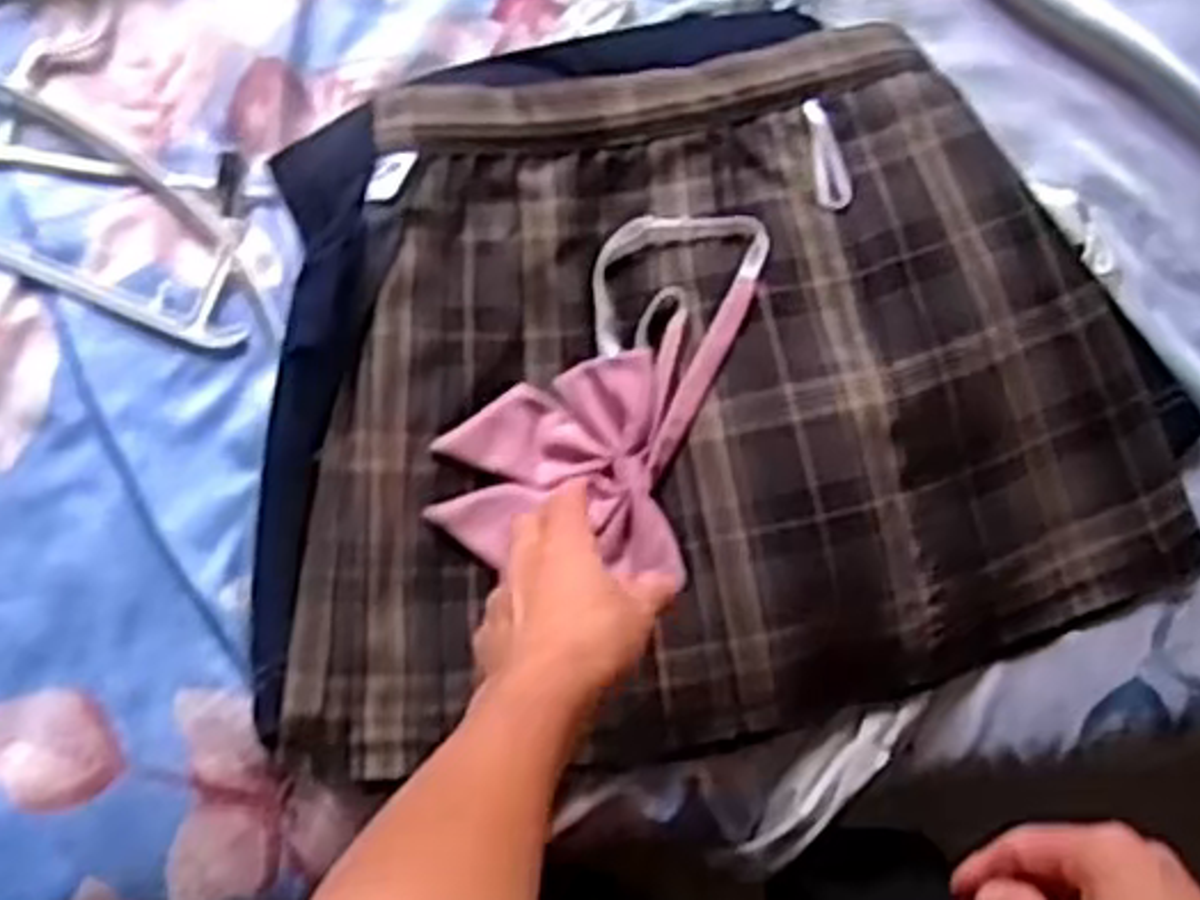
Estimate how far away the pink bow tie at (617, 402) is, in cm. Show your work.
Endpoints: (710, 217), (619, 573)
Real span ≈ 20.8 cm
Span in pixels = √((710 - 619)² + (573 - 217)²) = 367 px
Focal length ≈ 1440 px
Depth = focal length · real span / span in pixels = 1440 · 20.8 / 367 = 81.6 cm
